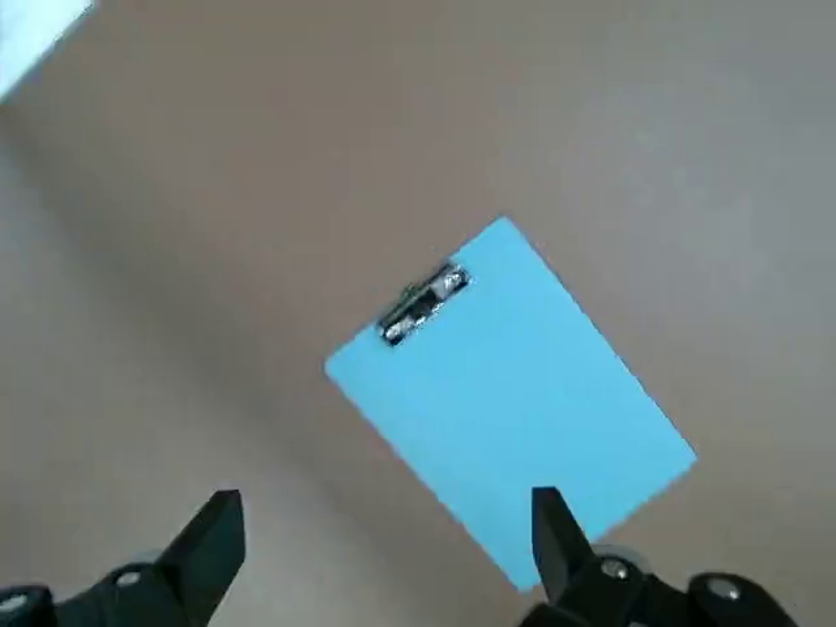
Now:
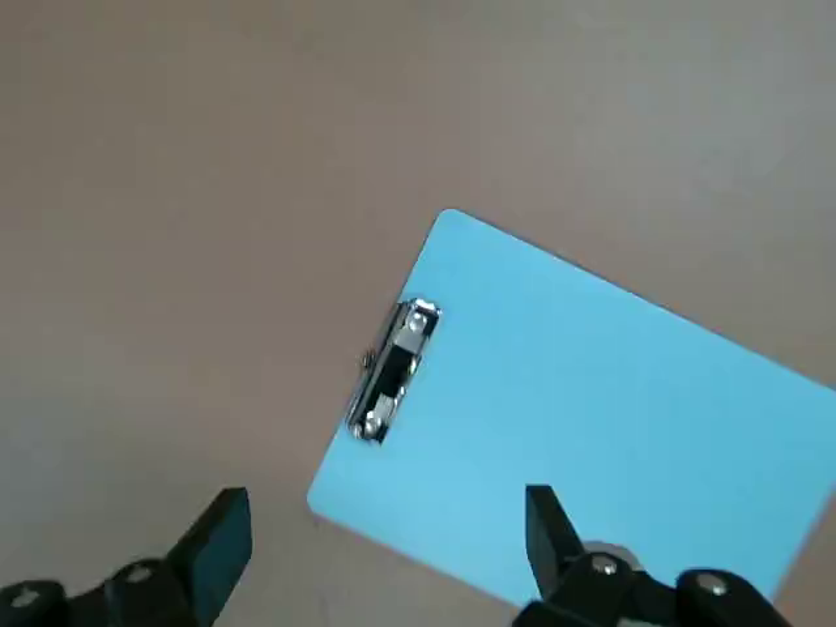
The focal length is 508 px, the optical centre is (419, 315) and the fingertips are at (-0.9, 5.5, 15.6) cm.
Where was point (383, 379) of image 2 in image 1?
[414, 306]
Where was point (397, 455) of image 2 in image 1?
[403, 361]
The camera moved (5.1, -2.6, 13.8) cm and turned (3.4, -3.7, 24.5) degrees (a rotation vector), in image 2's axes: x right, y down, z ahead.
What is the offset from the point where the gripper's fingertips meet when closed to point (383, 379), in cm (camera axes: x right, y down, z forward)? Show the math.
In image 1: (414, 306)
Lens distortion: small
Without the rotation = (414, 306) rotated by (-3.4, 3.7, -24.5) degrees = (449, 331)
Shift in x = 449 - 383 = 66 px
Pixels from centre = 449 - 419 = 30 px
Depth = (focal length × move right - pixels from centre × move ahead) / shift = (508 × 5.1 - 30 × 13.8) / 66 = (2590.8 - 414) / 66 = 2176.8 / 66 = 33.0 cm
Right of the camera = (x - centre x) × depth / focal length = (383 - 419) × 33.0 / 508 = -2.3 cm
Down from the camera = (y - centre y) × depth / focal length = (379 - 315) × 33.0 / 508 = 4.2 cm
Offset = (right, down, depth) - fingertips = (-2.3, 4.2, 33.0) - (-0.9, 5.5, 15.6) = (-1.4, -1.3, 17.4) cm
Between the fingers? no
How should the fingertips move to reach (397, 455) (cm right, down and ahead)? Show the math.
In image 1: (403, 361)
Lens distortion: small
Without the rotation = (403, 361) rotated by (-3.4, 3.7, -24.5) degrees = (462, 386)
Shift in y = 386 - 455 = -69 px
Pixels from centre = 386 - 315 = 71 px
Depth = (focal length × move down - pixels from centre × move ahead) / shift = (508 × (-2.6) - 71 × 13.8) / (-69) = (-1320.8 - 979.8) / (-69) = -2300.6 / (-69) = 33.3 cm
Right of the camera = (x - centre x) × depth / focal length = (397 - 419) × 33.3 / 508 = -1.4 cm
Down from the camera = (y - centre y) × depth / focal length = (455 - 315) × 33.3 / 508 = 9.2 cm
Offset = (right, down, depth) - fingertips = (-1.4, 9.2, 33.3) - (-0.9, 5.5, 15.6) = (-0.5, 3.7, 17.7) cm
Between the fingers? no
